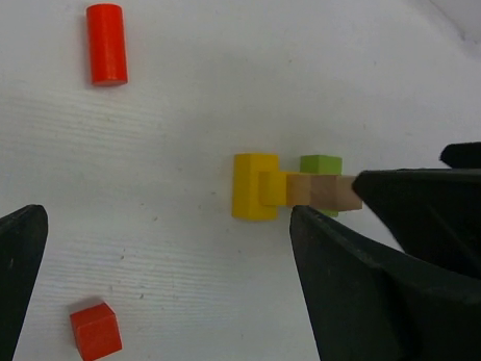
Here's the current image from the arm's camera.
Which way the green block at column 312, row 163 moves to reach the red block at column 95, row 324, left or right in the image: left.
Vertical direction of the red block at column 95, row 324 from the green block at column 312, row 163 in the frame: down
